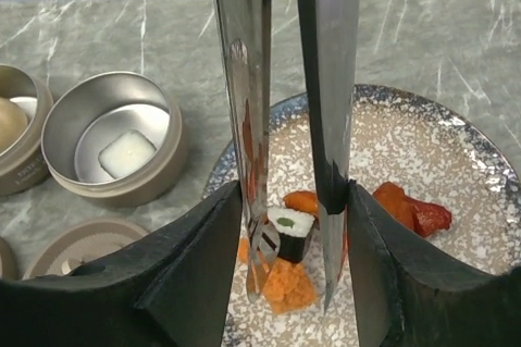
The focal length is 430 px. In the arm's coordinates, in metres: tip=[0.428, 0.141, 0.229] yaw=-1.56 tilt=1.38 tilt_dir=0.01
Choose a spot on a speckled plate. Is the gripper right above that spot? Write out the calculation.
Speckled plate: pixel (411, 143)
Going straight down, the gripper lands at: (313, 289)
Offset right in the picture ≈ 0.089 m
Offset up in the picture ≈ 0.132 m
Picture right, in the arm's axes = (cos(yaw), sin(yaw)) = (cos(-1.56), sin(-1.56)) = (0.011, -1.000)
Picture up, in the arm's axes = (-sin(yaw), cos(yaw)) = (1.000, 0.011)
Move = offset right * picture right + offset up * picture up = 0.089 * (0.011, -1.000) + 0.132 * (1.000, 0.011) = (0.133, -0.088) m
Target = tip + move = (0.428, 0.141) + (0.133, -0.088) = (0.561, 0.053) m
Length of the move = sqrt(0.133^2 + (-0.088)^2) = 0.159 m
Lined up (within 0.02 m)? 0.159 >= 0.02, so no
